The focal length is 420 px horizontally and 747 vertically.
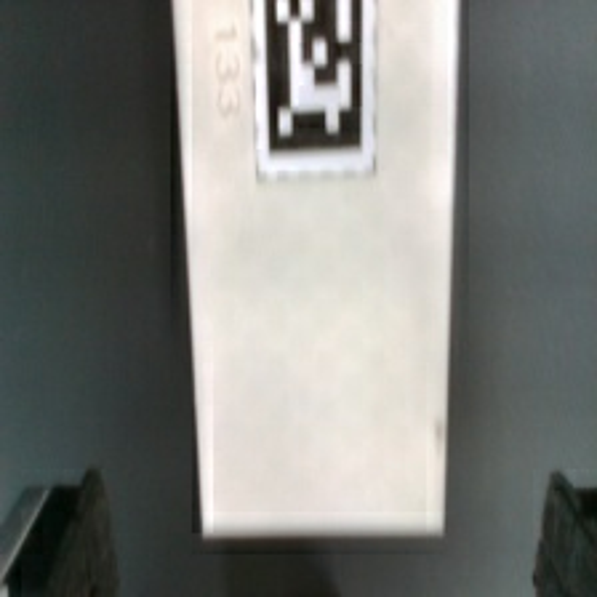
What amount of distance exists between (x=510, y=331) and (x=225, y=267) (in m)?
0.081

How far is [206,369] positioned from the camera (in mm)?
95

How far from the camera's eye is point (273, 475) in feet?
0.322

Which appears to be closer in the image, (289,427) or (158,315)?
(289,427)

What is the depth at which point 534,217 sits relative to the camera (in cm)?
11.5

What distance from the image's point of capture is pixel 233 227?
3.54 inches

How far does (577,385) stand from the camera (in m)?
0.121

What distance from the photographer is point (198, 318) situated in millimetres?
93

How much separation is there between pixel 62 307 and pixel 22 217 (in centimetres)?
1.8

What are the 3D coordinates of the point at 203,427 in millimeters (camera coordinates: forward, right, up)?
(97, -23, -17)

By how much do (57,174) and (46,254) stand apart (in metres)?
0.014

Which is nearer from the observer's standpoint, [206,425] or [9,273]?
[206,425]

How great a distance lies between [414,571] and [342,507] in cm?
4.7

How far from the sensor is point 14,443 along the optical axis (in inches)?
5.15

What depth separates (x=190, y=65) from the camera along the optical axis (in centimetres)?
8.6

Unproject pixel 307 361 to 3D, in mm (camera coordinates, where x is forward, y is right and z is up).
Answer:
(94, 1, -8)

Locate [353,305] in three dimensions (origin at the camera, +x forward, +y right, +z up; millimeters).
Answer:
(91, 11, -1)

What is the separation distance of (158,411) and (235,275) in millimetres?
51

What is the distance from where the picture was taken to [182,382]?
0.413 feet

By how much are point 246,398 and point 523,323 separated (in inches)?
3.12
